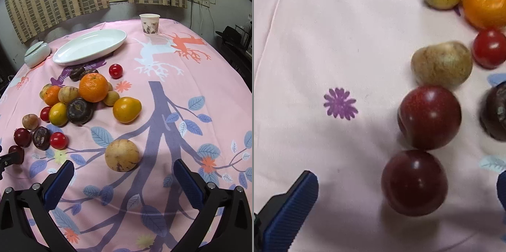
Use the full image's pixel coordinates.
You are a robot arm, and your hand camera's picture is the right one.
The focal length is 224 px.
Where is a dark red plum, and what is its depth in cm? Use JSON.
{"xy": [414, 182], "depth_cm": 11.2}
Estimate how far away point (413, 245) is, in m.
0.126
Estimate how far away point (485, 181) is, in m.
0.141
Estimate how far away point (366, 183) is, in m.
0.140
